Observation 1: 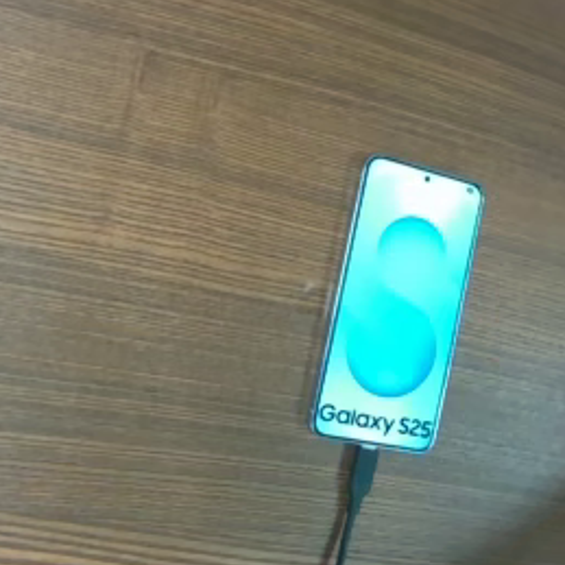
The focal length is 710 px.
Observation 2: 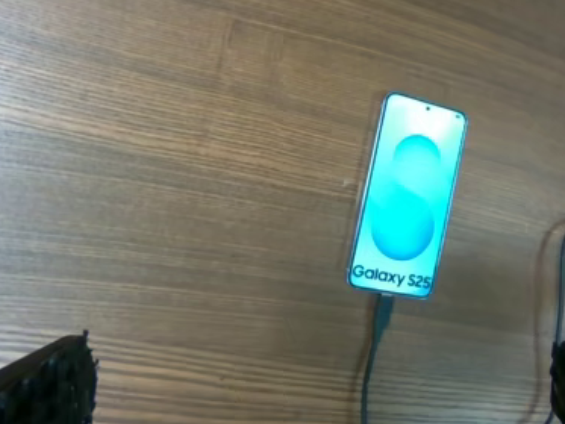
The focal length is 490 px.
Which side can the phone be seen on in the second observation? Right.
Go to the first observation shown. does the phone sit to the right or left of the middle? Right.
